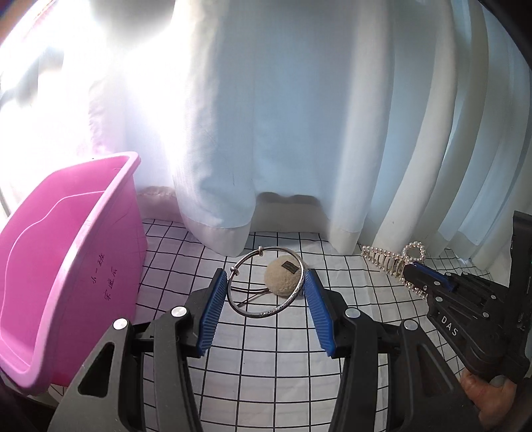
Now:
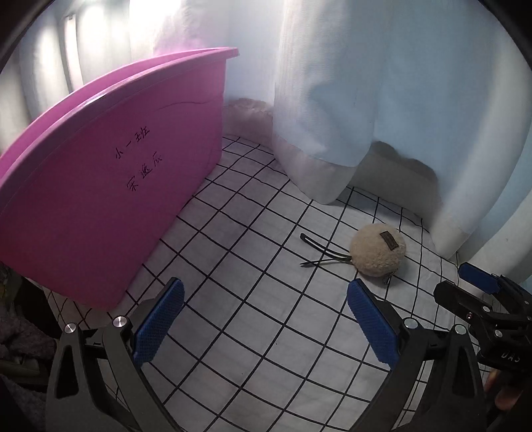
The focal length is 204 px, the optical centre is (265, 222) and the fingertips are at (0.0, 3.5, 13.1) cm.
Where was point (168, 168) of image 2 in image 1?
[121, 273]
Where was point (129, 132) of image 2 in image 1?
[94, 262]
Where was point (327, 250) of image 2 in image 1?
[249, 290]
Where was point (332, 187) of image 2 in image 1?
[237, 243]
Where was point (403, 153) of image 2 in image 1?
[285, 194]
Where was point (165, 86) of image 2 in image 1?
[104, 217]
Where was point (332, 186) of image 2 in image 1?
[237, 242]
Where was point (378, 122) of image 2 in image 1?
[257, 180]
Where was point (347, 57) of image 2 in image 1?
[220, 152]
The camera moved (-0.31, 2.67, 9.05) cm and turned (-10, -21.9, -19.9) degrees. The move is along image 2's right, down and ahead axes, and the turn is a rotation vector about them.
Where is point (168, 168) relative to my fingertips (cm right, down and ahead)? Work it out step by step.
Same point in image 1: (121, 273)
Lens distortion: too large to triangulate
Depth ≈ 18.7 cm
Right of the camera ≈ -10.0 cm
Down from the camera ≈ -5.5 cm
Offset = (right, down, depth) − fingertips = (-10.0, -5.5, 18.7) − (0.0, 3.5, 13.1) = (-10.0, -9.0, 5.6) cm
Between the fingers? no
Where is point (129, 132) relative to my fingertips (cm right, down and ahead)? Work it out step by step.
Same point in image 1: (94, 262)
Lens distortion: too large to triangulate
Depth ≈ 11.7 cm
Right of the camera ≈ -10.2 cm
Down from the camera ≈ -6.8 cm
Offset = (right, down, depth) − fingertips = (-10.2, -6.8, 11.7) − (0.0, 3.5, 13.1) = (-10.2, -10.3, -1.4) cm
Between the fingers? no
